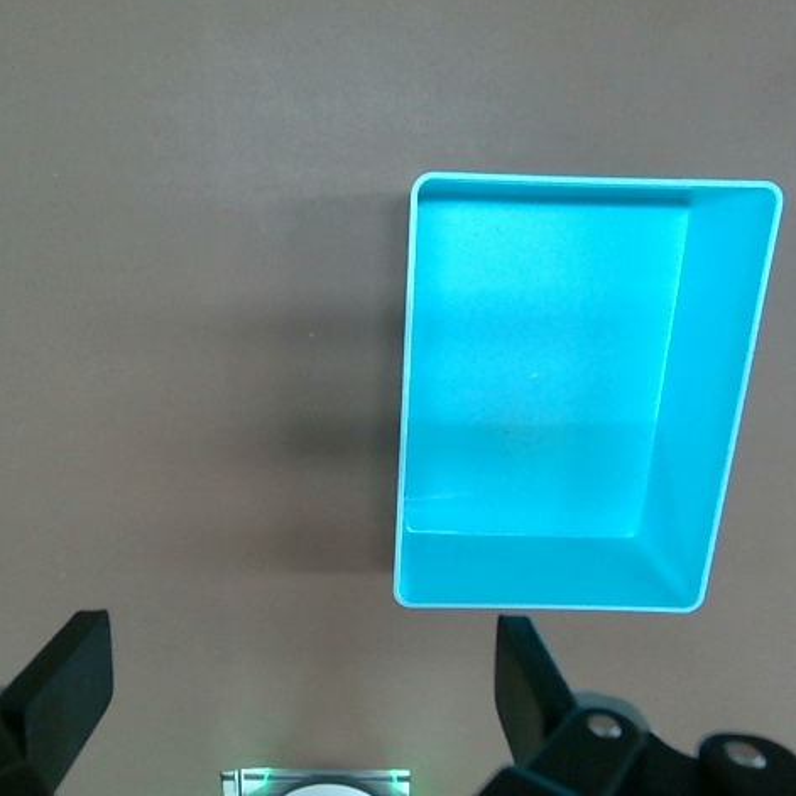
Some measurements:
In this image, how far are the gripper's fingertips from the turquoise bin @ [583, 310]? Answer: 44.6 cm
